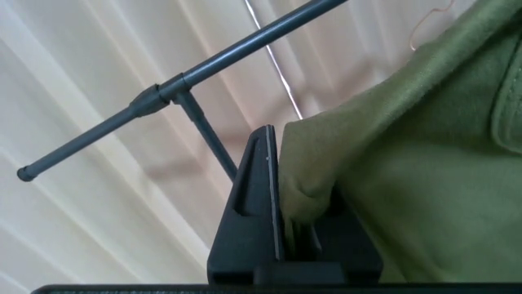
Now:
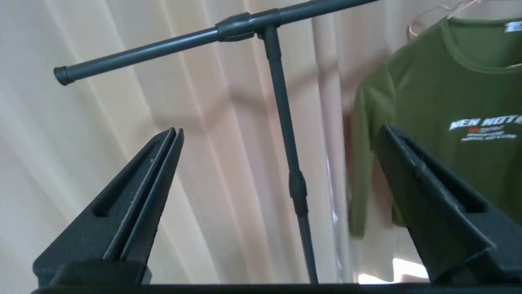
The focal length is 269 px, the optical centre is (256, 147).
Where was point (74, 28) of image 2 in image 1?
[67, 108]
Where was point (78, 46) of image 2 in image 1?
[75, 122]
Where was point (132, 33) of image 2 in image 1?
[109, 102]
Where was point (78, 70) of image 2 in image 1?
[35, 168]
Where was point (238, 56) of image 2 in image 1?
[212, 96]
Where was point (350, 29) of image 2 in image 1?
[321, 40]
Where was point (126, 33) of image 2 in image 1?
[103, 104]
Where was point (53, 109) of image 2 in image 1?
[70, 175]
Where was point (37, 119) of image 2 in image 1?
[61, 185]
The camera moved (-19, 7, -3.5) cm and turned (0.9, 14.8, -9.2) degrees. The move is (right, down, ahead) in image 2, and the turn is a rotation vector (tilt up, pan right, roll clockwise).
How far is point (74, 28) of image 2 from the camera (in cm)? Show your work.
Match in image 1: (67, 108)
Lens distortion: small
With the camera's turn undone = (67, 108) rotated by (-0.9, -14.8, 9.2) degrees = (-50, 59)
Parallax in x = -50 - 74 = -124 px
Pixels from centre = -50 - 256 = -306 px
Depth = (focal length * move right - pixels from centre * move ahead) / parallax = (269 * (-19) - (-306) * (-3.5)) / (-124) = (-5111 - 1071) / (-124) = -6182 / (-124) = 49.9 cm
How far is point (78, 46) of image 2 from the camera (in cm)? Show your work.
Match in image 1: (75, 122)
Lens distortion: small
With the camera's turn undone = (75, 122) rotated by (-0.9, -14.8, 9.2) degrees = (-41, 78)
Parallax in x = -41 - 78 = -119 px
Pixels from centre = -41 - 256 = -297 px
Depth = (focal length * move right - pixels from centre * move ahead) / parallax = (269 * (-19) - (-297) * (-3.5)) / (-119) = (-5111 - 1039.5) / (-119) = -6150.5 / (-119) = 51.7 cm
